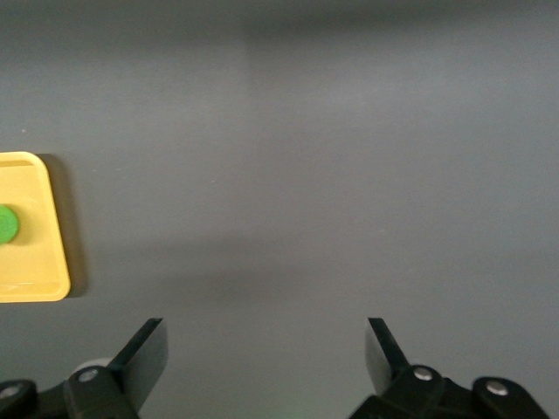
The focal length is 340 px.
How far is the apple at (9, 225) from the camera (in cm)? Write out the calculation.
True span ≈ 5.8 cm
Edge pixels: (9, 208), (9, 241)
Apparent span = 241 − 208 = 33 px
Distance from the camera = focal length × true span / apparent span = 340 × 5.8 / 33 = 59.8 cm
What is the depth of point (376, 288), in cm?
58.0
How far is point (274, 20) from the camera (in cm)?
50.5
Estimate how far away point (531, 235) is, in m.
0.55
